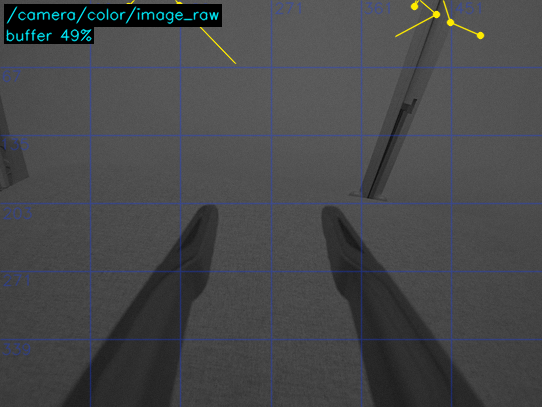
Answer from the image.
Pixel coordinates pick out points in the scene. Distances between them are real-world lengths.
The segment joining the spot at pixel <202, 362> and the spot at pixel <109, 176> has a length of 32 centimetres.
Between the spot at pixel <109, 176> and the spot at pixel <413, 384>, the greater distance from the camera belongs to the spot at pixel <109, 176>.
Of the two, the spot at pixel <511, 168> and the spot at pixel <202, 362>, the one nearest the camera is the spot at pixel <202, 362>.
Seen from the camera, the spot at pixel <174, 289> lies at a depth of 7 centimetres.
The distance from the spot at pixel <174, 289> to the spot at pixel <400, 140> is 73 centimetres.
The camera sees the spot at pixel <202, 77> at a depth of 64 centimetres.
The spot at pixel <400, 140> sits 69 centimetres from the camera.
